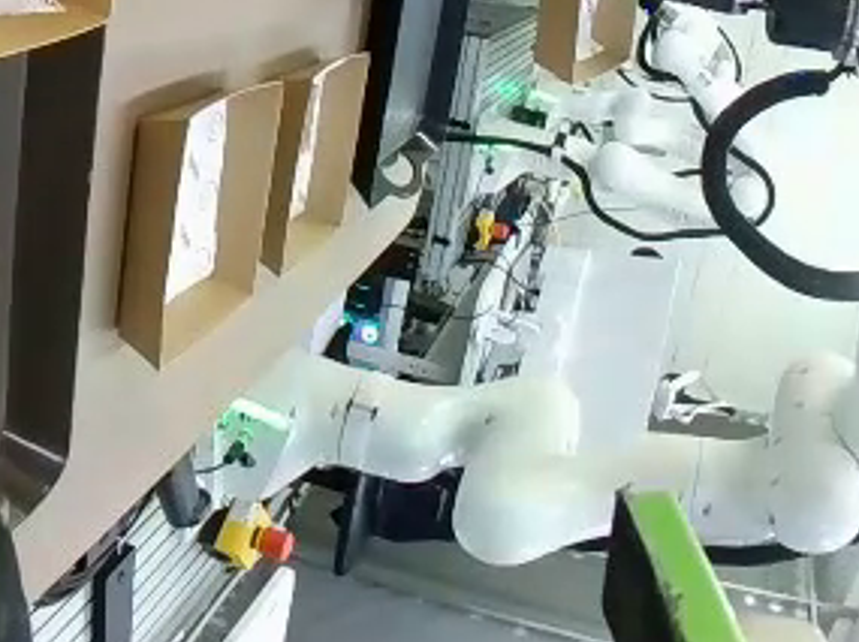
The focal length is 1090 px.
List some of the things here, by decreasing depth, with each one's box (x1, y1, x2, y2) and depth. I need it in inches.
1. brown cardboard box: [262, 54, 368, 274]; 32.7 in
2. white paper liner: [166, 99, 226, 304]; 26.0 in
3. brown cardboard box: [118, 81, 283, 368]; 23.8 in

